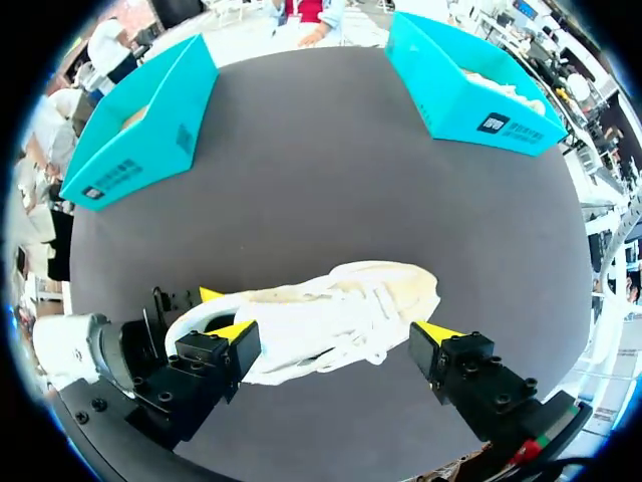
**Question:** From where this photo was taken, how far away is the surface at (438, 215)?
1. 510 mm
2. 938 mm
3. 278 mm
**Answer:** 3. 278 mm

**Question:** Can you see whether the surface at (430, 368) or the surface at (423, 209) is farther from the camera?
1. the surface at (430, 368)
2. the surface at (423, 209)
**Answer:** 2. the surface at (423, 209)

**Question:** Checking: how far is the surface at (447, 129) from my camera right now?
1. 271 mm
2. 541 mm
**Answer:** 1. 271 mm

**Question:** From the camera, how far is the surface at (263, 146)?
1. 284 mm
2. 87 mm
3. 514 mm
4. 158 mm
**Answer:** 1. 284 mm

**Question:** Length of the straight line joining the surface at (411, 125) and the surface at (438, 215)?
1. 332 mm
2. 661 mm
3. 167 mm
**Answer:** 3. 167 mm

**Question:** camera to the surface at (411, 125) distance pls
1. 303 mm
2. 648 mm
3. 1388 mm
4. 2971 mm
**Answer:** 1. 303 mm

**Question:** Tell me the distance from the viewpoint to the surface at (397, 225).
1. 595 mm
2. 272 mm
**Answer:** 2. 272 mm

